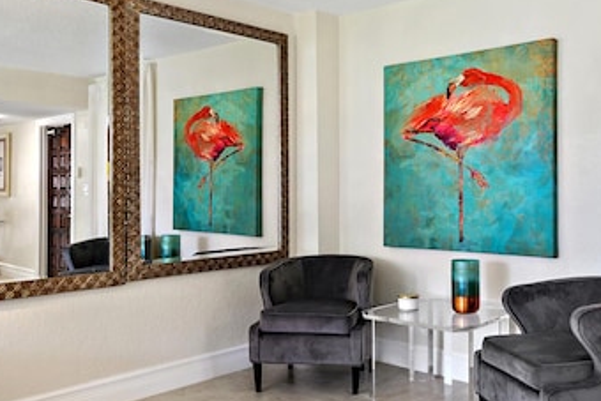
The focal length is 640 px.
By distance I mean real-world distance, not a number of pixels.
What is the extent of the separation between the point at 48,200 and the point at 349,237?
2090 millimetres

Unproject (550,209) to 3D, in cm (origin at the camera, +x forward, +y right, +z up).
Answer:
(357, 146, -5)

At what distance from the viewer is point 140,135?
161 inches

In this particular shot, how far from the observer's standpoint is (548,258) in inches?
142

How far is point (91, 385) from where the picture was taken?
388 centimetres

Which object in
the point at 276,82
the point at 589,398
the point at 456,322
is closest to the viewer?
the point at 589,398

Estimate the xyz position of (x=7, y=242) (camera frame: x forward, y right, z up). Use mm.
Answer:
(3580, -1485, -217)

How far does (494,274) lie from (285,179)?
1.71 m

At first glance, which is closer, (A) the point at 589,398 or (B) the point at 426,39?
(A) the point at 589,398

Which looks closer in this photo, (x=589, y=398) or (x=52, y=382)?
(x=589, y=398)

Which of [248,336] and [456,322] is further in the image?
[248,336]

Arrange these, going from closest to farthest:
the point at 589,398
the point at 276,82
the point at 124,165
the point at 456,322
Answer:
the point at 589,398
the point at 456,322
the point at 124,165
the point at 276,82

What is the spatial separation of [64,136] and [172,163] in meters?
0.68

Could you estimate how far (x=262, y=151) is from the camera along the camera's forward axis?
15.5 feet

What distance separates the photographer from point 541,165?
361cm

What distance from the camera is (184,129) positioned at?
171 inches

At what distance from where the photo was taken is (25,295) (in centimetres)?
362

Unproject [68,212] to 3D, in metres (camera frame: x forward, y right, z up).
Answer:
(3.81, -1.27, -0.07)

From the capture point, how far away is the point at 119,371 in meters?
4.02

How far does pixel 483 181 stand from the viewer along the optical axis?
12.9ft

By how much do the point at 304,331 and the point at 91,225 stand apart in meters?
1.38

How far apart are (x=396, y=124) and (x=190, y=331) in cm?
197

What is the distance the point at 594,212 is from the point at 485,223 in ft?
2.35
